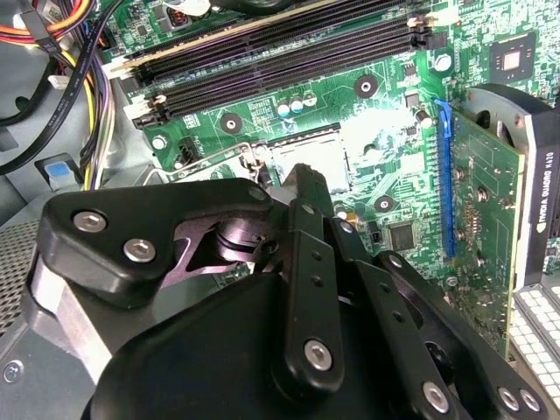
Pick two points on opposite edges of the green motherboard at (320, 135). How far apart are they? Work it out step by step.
True size ≈ 17.8 cm
Endpoints: (129, 97), (520, 176)
Size in pixels = √((520 - 129)² + (176 - 97)²) = 399 px
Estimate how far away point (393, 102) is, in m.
0.18
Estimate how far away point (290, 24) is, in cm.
16.1
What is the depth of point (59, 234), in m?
0.07
